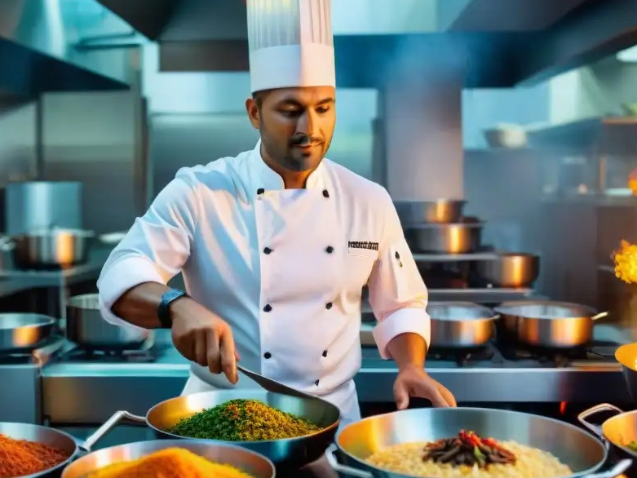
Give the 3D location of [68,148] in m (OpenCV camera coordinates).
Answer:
(-1.58, -0.57, 4.76)

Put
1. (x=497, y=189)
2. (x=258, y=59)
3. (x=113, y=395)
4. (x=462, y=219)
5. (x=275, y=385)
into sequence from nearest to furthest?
(x=275, y=385), (x=258, y=59), (x=113, y=395), (x=462, y=219), (x=497, y=189)

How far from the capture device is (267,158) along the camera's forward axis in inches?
79.9

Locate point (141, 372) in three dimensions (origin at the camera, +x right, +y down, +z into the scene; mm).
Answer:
(-643, 484, 2753)

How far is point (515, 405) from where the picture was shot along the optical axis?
9.44ft

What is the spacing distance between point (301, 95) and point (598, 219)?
353cm

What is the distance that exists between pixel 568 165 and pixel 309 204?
392 cm

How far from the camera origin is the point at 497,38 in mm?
3650

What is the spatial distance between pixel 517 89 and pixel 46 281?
3.17m

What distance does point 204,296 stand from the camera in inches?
81.7

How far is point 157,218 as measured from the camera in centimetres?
197

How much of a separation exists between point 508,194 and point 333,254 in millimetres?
3394

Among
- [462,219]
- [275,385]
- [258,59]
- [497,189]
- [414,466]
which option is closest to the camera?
[414,466]

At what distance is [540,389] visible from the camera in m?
2.76

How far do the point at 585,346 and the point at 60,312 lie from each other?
267cm

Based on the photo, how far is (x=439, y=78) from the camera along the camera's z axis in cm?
407

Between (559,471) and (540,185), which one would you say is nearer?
(559,471)

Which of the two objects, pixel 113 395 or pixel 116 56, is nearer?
pixel 113 395

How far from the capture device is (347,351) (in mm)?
2058

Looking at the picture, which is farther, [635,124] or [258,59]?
[635,124]

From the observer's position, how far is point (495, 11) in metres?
2.88

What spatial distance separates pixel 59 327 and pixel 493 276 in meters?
1.99

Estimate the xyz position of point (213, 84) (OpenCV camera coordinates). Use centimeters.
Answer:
(-64, -93, 458)
